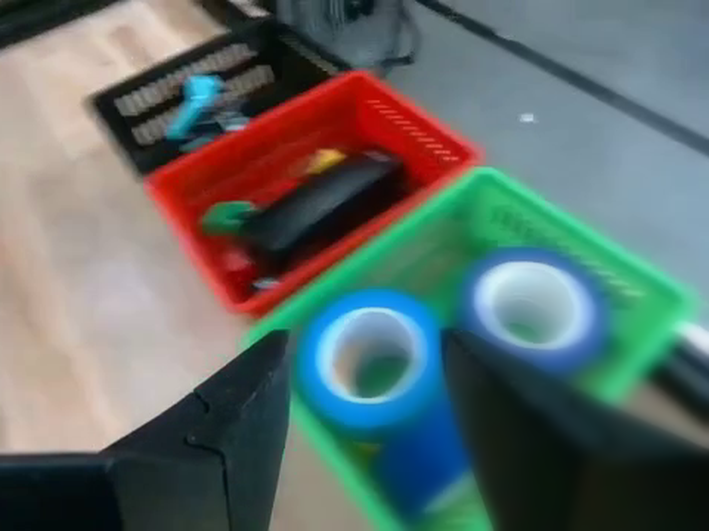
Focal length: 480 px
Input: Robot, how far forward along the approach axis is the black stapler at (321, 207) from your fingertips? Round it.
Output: 6 inches
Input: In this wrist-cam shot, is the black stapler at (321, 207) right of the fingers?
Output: no
